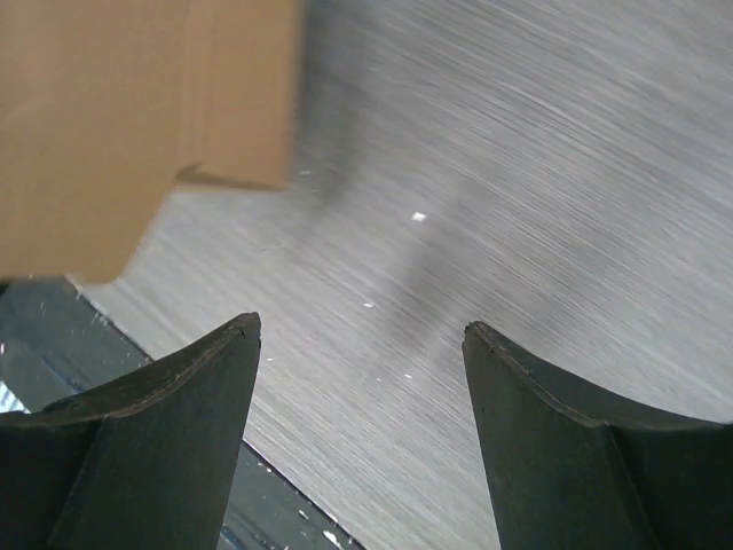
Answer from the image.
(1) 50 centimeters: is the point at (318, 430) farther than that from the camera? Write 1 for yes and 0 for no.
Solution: 0
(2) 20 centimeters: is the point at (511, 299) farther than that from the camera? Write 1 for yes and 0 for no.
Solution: 1
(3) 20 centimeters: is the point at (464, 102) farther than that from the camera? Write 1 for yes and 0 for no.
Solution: 1
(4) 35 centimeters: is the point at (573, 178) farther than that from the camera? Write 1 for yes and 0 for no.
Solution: 0
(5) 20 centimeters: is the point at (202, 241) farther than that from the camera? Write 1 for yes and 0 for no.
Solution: 1
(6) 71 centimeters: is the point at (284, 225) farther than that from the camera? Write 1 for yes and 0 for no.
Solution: 0
